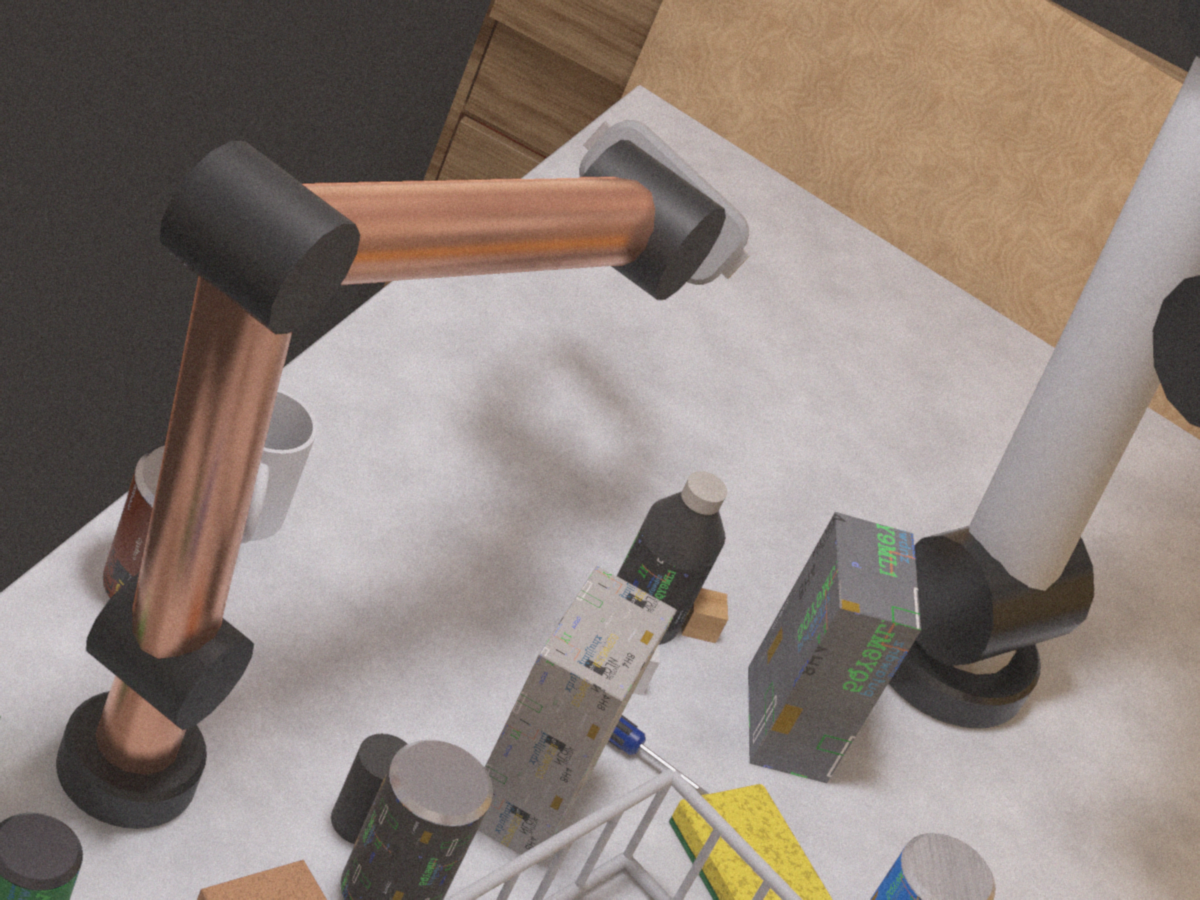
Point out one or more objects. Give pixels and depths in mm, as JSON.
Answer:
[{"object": "block", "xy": [706, 616], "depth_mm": 1990}, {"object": "box", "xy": [833, 647], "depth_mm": 1851}]

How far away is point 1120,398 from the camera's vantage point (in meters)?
1.86

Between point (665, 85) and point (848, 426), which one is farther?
point (665, 85)

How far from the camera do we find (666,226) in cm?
163.2

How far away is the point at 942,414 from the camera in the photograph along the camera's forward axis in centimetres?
230.4

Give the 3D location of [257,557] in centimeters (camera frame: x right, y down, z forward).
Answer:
(-24.2, 7.6, 191.6)

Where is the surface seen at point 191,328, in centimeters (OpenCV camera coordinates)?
(-21.5, -6.4, 143.3)

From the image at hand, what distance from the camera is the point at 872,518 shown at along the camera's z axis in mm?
2174

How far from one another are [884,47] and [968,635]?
625mm

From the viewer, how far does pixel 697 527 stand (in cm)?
191.9

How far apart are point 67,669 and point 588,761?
1.152 ft

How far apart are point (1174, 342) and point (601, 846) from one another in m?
0.49

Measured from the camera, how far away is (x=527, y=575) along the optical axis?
2.00 m

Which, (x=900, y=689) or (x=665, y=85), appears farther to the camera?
(x=665, y=85)

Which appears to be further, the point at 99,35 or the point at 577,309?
the point at 99,35

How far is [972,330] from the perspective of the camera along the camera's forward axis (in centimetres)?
240.7

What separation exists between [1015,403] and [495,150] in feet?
2.16

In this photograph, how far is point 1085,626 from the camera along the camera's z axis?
216.7 centimetres
